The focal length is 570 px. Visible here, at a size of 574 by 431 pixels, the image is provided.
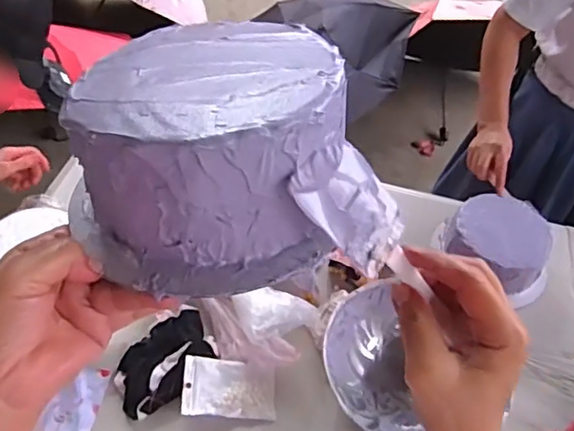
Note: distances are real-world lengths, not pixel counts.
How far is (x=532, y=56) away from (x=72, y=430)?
1.148 m

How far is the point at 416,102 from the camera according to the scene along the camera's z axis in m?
2.657

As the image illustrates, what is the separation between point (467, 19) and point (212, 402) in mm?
1920

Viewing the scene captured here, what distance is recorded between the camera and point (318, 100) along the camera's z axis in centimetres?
30.3

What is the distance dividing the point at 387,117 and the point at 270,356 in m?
2.023

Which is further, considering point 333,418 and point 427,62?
point 427,62

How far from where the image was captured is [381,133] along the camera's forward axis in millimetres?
2518

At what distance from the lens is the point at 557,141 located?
1.284 meters

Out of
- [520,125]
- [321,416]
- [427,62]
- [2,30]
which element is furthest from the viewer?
[427,62]

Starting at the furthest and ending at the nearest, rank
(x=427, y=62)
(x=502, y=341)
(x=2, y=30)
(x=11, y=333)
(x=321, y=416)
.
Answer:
(x=427, y=62) → (x=321, y=416) → (x=2, y=30) → (x=502, y=341) → (x=11, y=333)

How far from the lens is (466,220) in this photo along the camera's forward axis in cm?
94.4

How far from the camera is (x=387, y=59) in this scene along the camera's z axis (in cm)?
220.3

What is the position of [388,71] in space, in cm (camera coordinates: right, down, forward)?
(38.8, -54.8, 218.4)

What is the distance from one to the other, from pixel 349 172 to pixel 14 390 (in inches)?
8.50

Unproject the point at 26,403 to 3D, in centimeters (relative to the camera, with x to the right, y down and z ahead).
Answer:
(-14.1, 10.2, 31.1)

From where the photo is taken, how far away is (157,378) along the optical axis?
790 millimetres

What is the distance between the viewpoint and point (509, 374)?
1.097 feet

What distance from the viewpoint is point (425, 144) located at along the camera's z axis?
2.521 meters

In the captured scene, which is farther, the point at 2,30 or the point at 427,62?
the point at 427,62

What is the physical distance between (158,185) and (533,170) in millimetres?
1232

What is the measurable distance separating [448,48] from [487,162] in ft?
5.710

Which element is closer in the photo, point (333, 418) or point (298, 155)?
point (298, 155)

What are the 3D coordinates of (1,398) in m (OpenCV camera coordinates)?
(-0.150, 0.096, 0.302)
